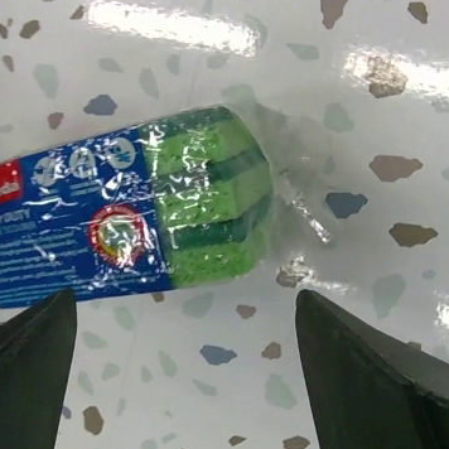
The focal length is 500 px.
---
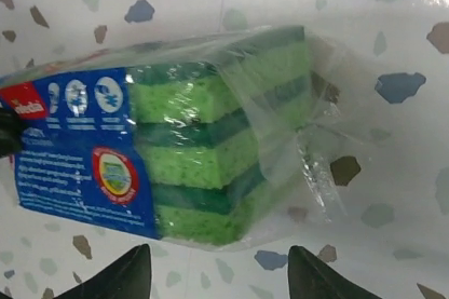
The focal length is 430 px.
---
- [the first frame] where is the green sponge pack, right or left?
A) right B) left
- B
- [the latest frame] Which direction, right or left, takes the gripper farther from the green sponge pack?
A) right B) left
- A
